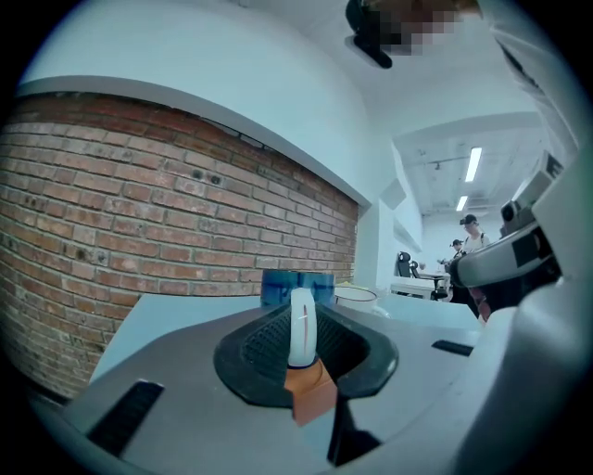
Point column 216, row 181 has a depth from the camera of 46.5 centimetres.
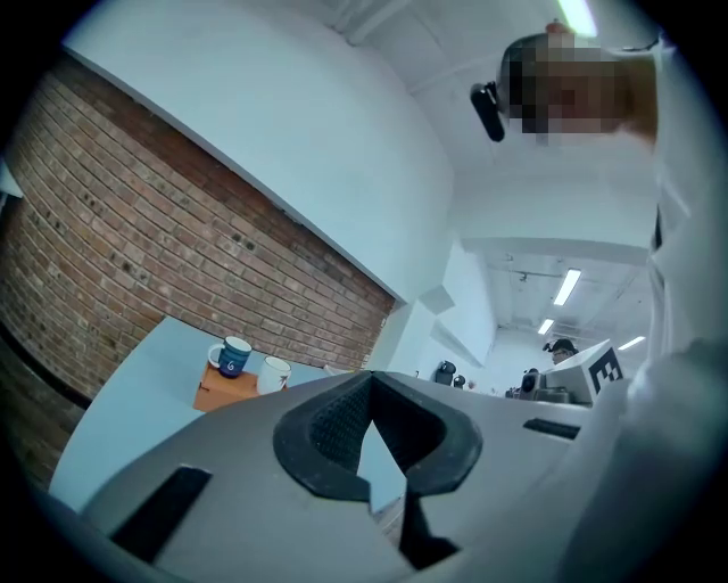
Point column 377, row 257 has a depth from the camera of 100.9 centimetres.
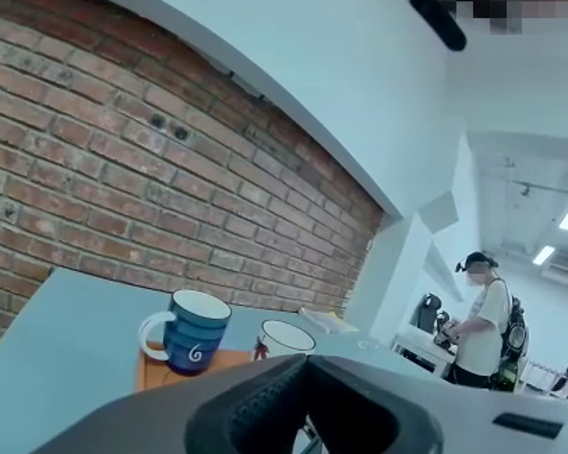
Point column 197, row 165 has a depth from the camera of 57.6 centimetres.
